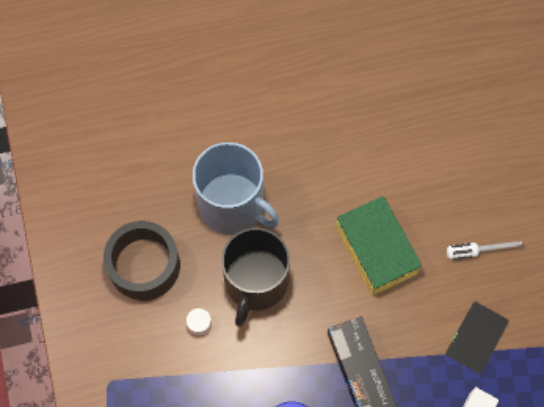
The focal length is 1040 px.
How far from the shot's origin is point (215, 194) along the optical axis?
56.86 inches

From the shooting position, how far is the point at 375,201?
140.3cm

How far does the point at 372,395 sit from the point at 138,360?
0.310m

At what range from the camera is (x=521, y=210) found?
1.441 metres

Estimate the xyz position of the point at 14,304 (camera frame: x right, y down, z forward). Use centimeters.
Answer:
(-53.5, 21.1, 217.3)

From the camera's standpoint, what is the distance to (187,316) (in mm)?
1367

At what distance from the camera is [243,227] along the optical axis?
4.634 ft

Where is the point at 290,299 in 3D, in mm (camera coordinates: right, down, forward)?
(25, 130, 1397)

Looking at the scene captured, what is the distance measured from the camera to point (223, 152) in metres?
1.378

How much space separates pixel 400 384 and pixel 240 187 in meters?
0.349

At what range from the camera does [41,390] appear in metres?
2.112

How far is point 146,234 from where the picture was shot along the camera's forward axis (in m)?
1.403

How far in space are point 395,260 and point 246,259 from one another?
7.97 inches
